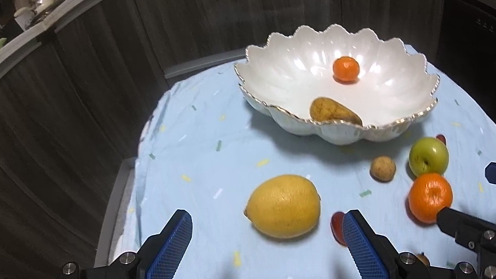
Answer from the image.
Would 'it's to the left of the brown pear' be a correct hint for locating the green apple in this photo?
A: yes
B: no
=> B
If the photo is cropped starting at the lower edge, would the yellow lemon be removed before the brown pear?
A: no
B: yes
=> B
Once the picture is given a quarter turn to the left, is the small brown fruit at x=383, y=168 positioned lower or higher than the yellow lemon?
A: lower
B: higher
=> B
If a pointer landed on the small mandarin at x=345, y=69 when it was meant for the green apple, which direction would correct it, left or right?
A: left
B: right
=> B
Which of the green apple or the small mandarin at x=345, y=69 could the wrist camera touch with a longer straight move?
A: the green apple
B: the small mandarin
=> B
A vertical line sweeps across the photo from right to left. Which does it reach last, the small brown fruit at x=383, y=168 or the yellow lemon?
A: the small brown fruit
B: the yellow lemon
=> B
